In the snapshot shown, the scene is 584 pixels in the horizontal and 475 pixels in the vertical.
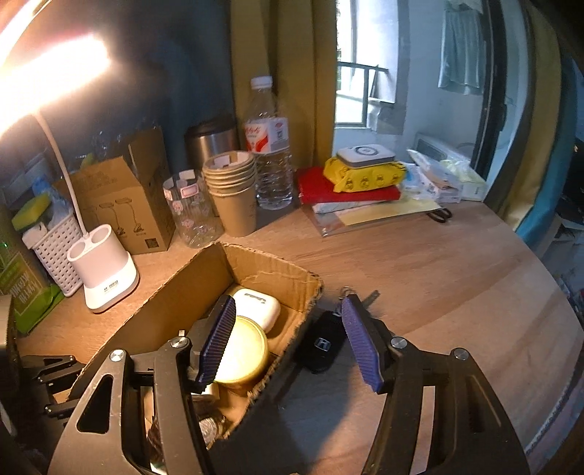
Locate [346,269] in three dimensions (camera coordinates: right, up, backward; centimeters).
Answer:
(7.5, -3.9, -28.1)

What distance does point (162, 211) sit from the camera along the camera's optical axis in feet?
1.03

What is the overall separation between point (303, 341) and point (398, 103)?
2259 millimetres

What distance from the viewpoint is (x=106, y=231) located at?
0.26m

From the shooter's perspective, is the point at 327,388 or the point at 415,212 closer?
the point at 327,388

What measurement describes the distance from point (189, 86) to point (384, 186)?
36.6 centimetres

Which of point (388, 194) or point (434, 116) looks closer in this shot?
point (388, 194)

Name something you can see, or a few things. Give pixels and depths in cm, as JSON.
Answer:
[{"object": "key fob", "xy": [323, 347], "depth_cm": 19.0}, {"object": "tin", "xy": [243, 356], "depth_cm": 13.9}]

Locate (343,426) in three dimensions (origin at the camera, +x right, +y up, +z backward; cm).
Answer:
(4.7, -16.2, -14.0)

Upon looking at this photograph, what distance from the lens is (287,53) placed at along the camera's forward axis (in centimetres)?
27.1

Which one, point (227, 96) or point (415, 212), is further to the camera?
point (415, 212)

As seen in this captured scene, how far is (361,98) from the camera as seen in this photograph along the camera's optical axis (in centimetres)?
184.0

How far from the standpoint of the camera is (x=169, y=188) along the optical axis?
0.27 m

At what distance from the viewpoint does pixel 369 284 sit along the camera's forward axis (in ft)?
0.85

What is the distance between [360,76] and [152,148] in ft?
7.31

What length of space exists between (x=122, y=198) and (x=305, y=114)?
1.075ft

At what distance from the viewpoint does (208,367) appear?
0.233ft

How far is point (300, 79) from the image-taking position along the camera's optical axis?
30.6 cm
